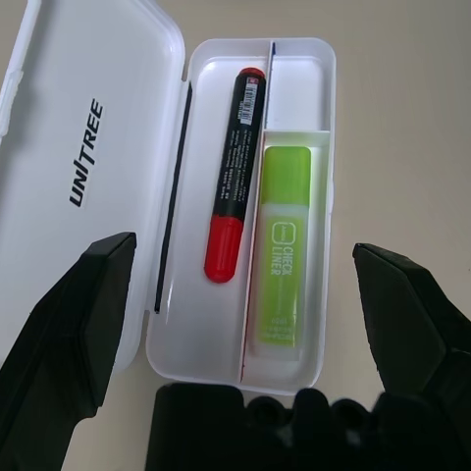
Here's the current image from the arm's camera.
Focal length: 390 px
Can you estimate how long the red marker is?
12.4 cm
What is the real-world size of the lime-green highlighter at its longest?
11.2 cm
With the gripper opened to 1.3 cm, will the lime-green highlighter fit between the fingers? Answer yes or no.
no
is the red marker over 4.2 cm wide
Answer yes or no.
no
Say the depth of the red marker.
21.9 cm
